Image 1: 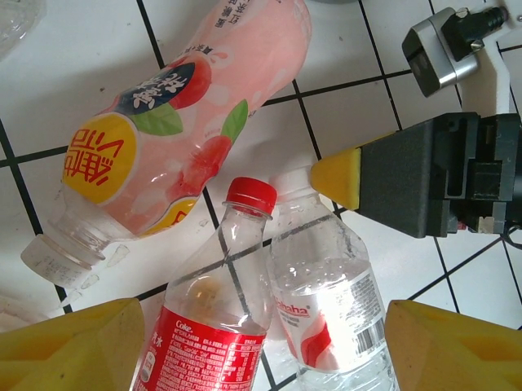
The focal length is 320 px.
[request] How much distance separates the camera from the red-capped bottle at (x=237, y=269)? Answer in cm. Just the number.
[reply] 18
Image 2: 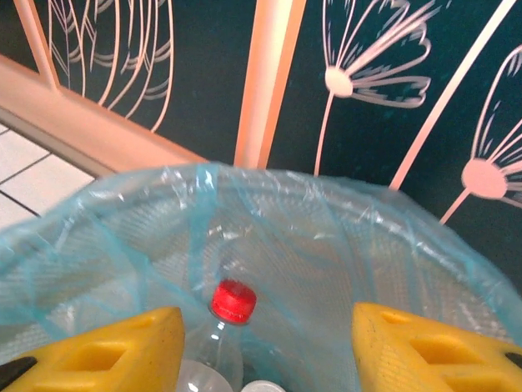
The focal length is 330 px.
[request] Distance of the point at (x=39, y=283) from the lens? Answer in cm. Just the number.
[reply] 13
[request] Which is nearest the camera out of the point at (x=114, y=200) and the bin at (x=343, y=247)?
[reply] point at (x=114, y=200)
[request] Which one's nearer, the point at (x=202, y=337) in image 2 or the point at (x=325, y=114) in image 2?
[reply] point at (x=202, y=337) in image 2
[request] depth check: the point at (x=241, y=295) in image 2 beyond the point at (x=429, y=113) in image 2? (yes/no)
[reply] No
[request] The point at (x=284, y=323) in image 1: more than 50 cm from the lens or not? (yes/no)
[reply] No
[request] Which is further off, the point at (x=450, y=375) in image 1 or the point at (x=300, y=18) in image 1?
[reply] point at (x=300, y=18) in image 1
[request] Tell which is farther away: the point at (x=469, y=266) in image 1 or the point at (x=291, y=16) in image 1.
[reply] point at (x=469, y=266) in image 1
